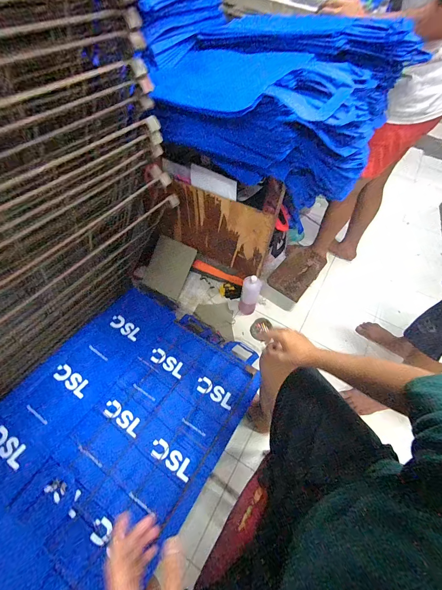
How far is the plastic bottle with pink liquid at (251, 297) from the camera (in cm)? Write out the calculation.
Edges: (254, 275), (246, 315)
True size ≈ 18.5 cm
Size in pixels = √((254 - 246)² + (315 - 275)²) = 41 px
Focal length ≈ 270 px
Depth = focal length · true size / size in pixels = 270 · 18.5 / 41 = 121.8 cm
